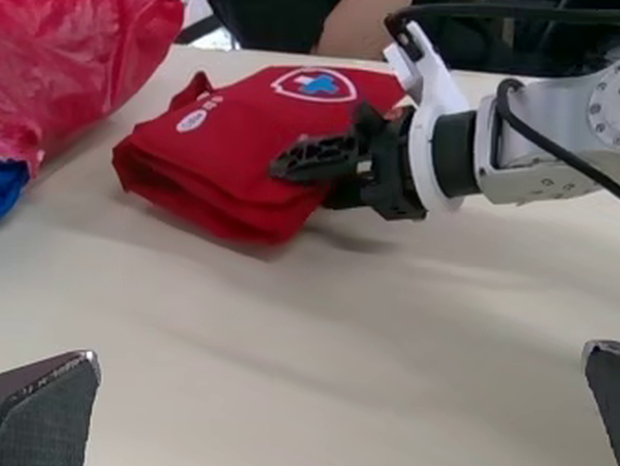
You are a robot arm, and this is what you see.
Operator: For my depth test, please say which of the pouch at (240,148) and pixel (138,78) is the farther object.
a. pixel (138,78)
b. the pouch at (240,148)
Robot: a
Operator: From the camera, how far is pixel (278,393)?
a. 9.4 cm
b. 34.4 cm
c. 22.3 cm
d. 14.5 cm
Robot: b
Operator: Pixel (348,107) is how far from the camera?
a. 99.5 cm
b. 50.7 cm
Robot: b
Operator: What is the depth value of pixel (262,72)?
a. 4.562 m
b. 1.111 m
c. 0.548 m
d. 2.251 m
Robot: c
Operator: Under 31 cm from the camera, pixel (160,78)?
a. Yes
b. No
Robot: b
